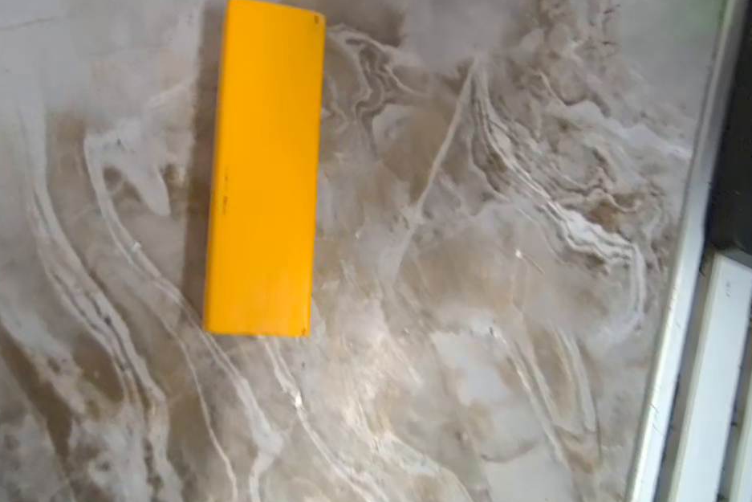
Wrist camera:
- width of the yellow block @ x=274, y=38 in scene: 2.9 cm
- the yellow block @ x=274, y=38 distance from lens: 15.6 cm
- the yellow block @ x=274, y=38 end-to-end length: 8.9 cm
